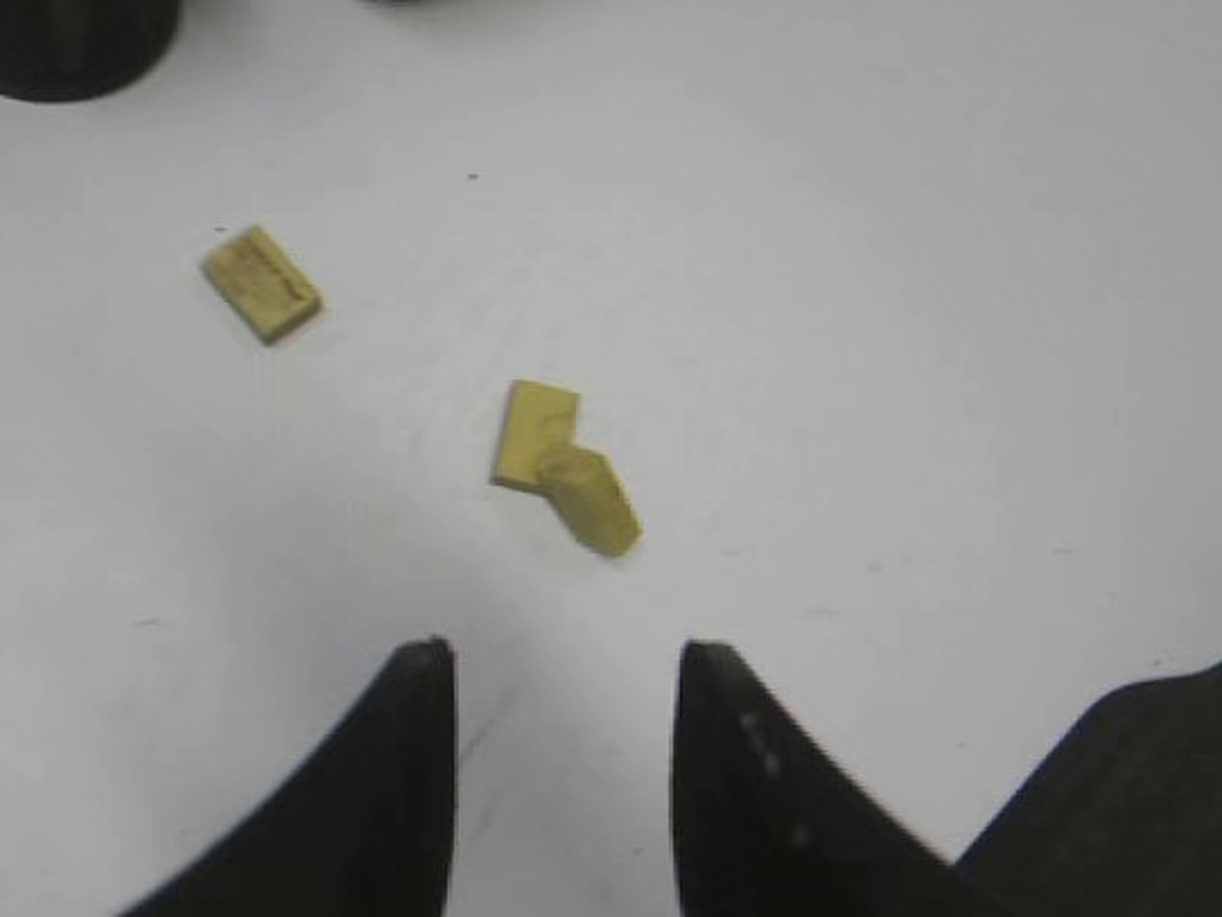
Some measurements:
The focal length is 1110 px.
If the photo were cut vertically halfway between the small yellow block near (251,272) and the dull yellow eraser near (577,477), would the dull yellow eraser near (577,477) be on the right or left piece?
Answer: Right
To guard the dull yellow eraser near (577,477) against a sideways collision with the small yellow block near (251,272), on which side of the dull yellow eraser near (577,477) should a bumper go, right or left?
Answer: Left
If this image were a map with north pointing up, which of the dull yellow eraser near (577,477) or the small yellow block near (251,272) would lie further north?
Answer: The small yellow block
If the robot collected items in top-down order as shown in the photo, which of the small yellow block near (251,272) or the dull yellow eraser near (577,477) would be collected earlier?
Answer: The small yellow block
